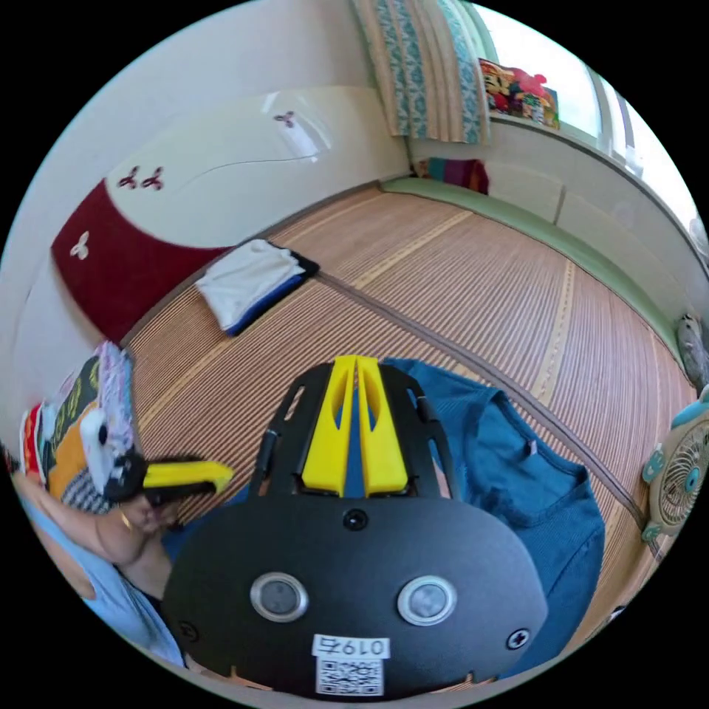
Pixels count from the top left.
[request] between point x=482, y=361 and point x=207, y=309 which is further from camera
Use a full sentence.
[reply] Comparing how far point x=482, y=361 and point x=207, y=309 are from the camera, the farther is point x=207, y=309.
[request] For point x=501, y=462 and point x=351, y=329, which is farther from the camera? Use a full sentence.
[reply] Between point x=501, y=462 and point x=351, y=329, the object deeper in the scene is point x=351, y=329.
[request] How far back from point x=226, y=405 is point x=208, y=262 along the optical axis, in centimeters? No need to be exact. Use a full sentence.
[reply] Point x=208, y=262 is farther from the camera than point x=226, y=405 by 32 cm.
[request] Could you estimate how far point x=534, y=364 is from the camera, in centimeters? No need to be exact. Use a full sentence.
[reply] The photo places point x=534, y=364 at a depth of 38 cm.
